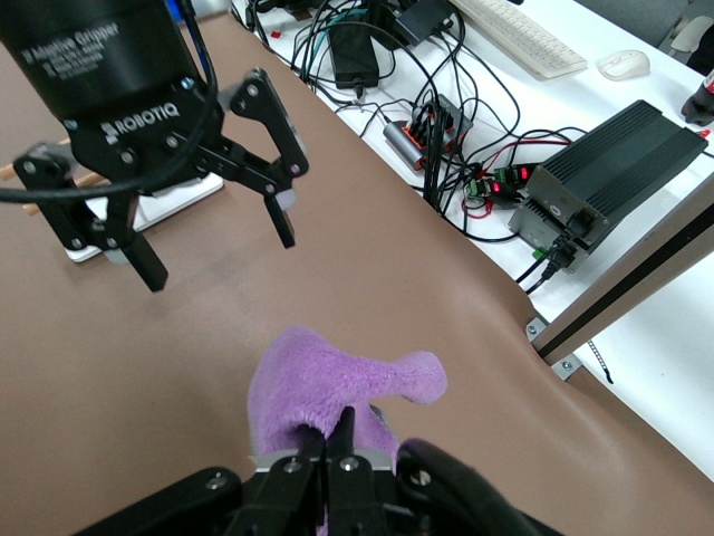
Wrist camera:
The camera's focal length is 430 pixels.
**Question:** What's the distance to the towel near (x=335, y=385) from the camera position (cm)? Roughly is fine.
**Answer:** It's roughly 16 cm from the lens.

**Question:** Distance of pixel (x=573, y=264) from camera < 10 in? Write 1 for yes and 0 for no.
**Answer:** 0

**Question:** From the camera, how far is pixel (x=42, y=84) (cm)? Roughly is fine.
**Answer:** I'd estimate 21 cm.

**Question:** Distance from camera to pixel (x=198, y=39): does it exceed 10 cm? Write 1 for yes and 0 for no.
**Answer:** 1

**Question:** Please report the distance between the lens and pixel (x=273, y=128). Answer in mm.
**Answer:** The depth is 270 mm.

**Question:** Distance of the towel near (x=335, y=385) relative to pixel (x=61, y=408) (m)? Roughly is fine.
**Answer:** roughly 0.49 m

